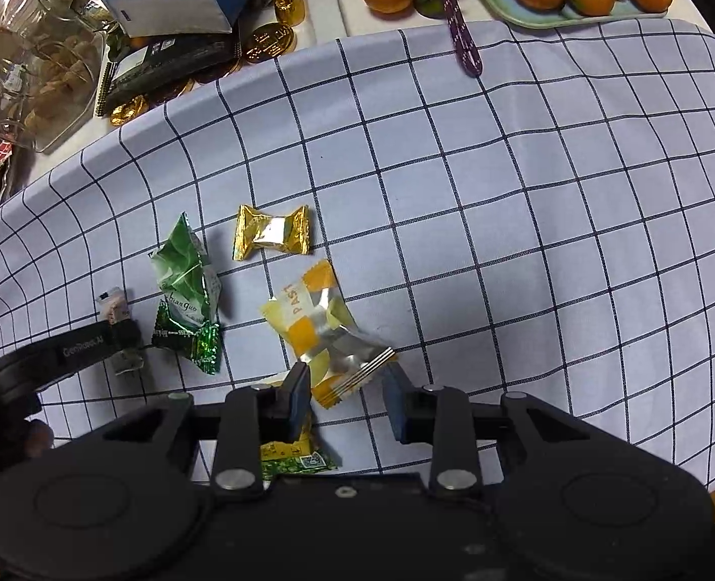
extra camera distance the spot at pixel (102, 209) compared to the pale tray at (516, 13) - 47mm.
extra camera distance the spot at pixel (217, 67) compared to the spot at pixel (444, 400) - 147mm.
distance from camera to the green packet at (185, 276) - 210mm.
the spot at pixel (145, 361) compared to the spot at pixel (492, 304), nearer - The spot at pixel (492, 304).
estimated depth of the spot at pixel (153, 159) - 235mm.
